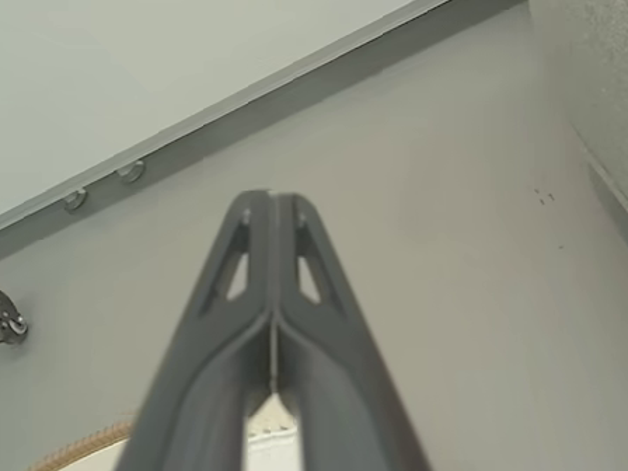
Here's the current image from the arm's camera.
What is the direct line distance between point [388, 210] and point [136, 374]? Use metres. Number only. 0.318
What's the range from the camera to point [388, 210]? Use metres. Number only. 0.714
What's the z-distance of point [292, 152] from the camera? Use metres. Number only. 0.835
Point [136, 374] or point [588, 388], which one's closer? point [588, 388]
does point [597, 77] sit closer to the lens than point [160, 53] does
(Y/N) Y
